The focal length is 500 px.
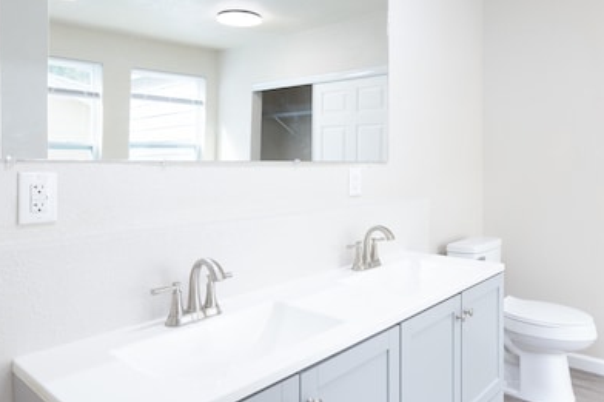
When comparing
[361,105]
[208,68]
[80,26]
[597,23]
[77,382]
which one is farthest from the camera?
[597,23]

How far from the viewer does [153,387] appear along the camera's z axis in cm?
95

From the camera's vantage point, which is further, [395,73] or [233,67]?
[395,73]

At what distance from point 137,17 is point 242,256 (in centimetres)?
74

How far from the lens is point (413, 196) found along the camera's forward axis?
2.50 m

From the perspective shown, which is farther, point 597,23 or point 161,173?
point 597,23

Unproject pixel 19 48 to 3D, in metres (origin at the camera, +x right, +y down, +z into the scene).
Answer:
(-0.63, -0.34, 1.21)

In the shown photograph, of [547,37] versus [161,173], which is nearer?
[161,173]

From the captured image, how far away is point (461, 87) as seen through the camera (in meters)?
2.95

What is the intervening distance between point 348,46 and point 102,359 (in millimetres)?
1515

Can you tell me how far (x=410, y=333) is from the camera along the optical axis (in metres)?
1.38

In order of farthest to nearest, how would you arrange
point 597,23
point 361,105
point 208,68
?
1. point 597,23
2. point 361,105
3. point 208,68

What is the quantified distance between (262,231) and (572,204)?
2.09m

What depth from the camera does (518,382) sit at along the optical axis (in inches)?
103

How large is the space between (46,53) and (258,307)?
2.73 ft

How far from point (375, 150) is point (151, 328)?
1276 millimetres

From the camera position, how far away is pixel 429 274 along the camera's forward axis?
6.16ft

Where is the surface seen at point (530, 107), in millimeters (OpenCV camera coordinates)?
(1407, -576, 2988)

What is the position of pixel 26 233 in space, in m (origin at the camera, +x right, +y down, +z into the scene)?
(-0.61, 0.08, 1.19)

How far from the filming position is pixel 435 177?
2.70 meters

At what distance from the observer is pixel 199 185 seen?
1.56 m

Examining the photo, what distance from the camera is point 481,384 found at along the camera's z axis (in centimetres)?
176

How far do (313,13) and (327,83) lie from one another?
0.26m
